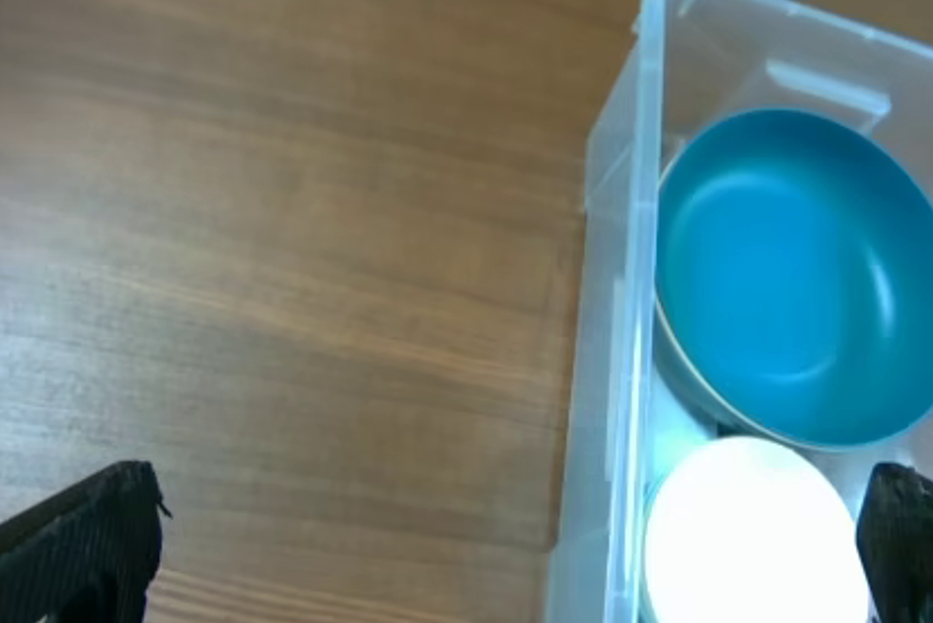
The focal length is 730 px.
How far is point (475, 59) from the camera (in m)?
0.501
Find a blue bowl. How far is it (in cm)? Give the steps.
Position in the image: (810, 286)
Opposite edges: (810, 115), (810, 446)
Span in the image = 446 - 115 = 331 px
Physical span ~ 19.7 cm
Depth = focal length * physical span / span in the image = 730 * 19.7 / 331 = 43.4 cm
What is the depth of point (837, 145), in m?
0.454
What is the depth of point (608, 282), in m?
0.400
